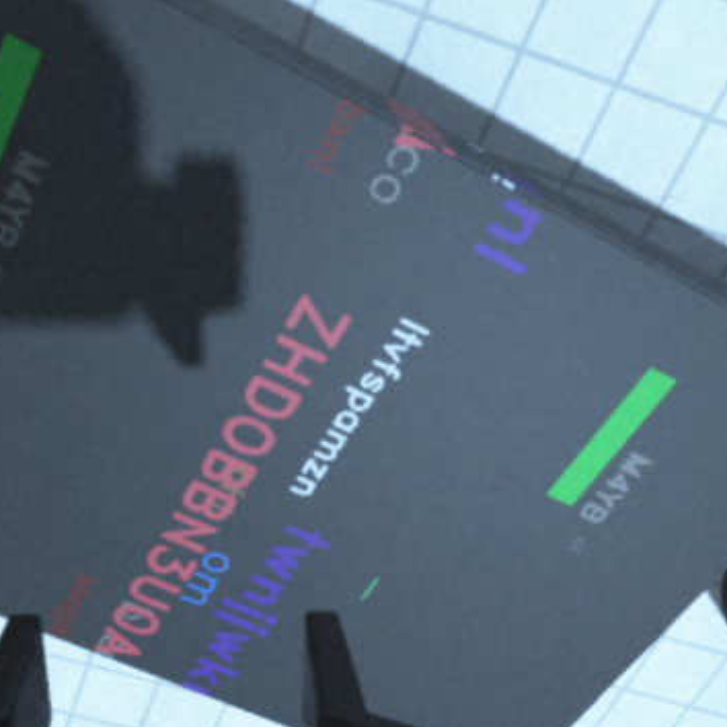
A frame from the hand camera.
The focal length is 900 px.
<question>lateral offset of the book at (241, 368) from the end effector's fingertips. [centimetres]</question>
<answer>1.2 cm right</answer>
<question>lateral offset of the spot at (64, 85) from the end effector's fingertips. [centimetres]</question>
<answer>2.4 cm left</answer>
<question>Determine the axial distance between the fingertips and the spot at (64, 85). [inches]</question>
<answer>2.7 in</answer>
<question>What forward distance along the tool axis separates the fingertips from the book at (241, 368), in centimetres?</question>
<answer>7.3 cm</answer>
